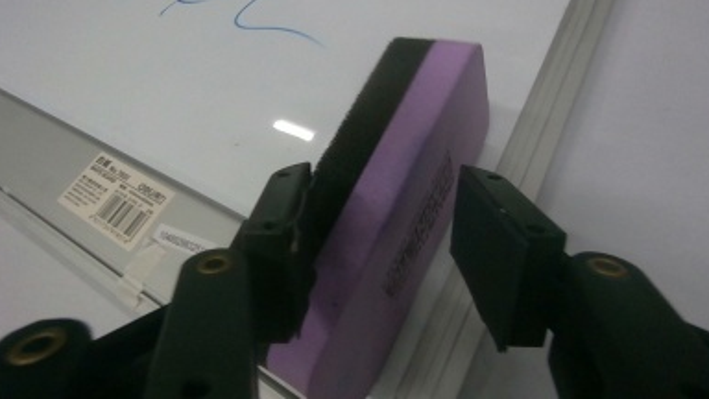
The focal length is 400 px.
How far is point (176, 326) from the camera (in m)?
0.054
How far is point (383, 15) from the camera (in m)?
0.210
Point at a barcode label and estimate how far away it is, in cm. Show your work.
Pixel: (113, 196)
Endpoints: (96, 226), (135, 170)
Span in pixels = sqrt((135 - 96)**2 + (226 - 170)**2) = 68 px
Real span ~ 3.0 cm
Distance from the camera = focal length * real span / span in pixels = 400 * 3.0 / 68 = 17.6 cm
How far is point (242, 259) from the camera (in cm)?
6.9
